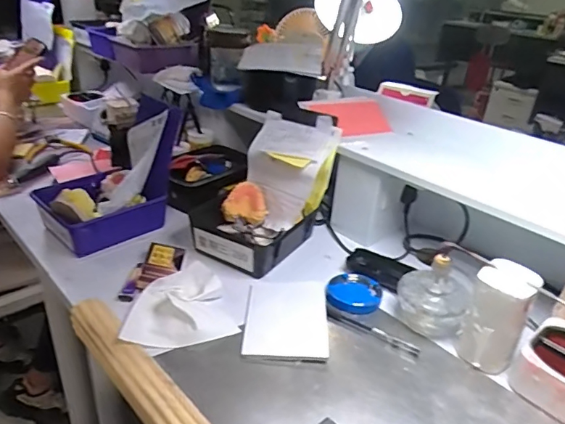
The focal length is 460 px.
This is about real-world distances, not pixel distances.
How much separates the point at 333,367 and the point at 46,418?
1.062 m

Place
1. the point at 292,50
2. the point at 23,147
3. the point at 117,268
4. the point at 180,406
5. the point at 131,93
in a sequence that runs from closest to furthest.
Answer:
the point at 180,406, the point at 117,268, the point at 292,50, the point at 23,147, the point at 131,93

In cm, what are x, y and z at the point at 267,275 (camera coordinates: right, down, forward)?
(-2.2, 9.8, 70.9)

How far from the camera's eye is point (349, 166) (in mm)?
766

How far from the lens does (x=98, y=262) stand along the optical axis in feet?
2.324

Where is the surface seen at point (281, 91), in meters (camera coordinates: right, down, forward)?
(-0.003, -0.229, 0.879)

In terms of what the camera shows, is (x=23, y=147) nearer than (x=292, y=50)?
No

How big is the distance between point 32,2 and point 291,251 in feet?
3.416

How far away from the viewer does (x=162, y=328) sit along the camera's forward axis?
585mm

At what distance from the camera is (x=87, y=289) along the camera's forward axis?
65.0 cm

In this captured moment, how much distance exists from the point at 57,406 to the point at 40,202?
2.707ft

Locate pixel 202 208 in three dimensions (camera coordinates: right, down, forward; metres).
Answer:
(-0.130, -0.005, 0.750)

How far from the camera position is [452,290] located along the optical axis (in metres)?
0.593

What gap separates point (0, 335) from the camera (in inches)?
51.35

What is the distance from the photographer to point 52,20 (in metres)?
1.297

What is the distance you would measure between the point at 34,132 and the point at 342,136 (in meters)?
0.765

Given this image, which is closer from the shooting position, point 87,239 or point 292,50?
point 87,239

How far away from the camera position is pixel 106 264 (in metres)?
0.705

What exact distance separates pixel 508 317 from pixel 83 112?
3.513 ft

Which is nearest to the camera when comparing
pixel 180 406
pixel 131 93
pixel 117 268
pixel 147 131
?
pixel 180 406

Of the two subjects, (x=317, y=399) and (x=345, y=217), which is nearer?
(x=317, y=399)

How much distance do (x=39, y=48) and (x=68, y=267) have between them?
0.654 metres

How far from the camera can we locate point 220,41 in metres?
0.943
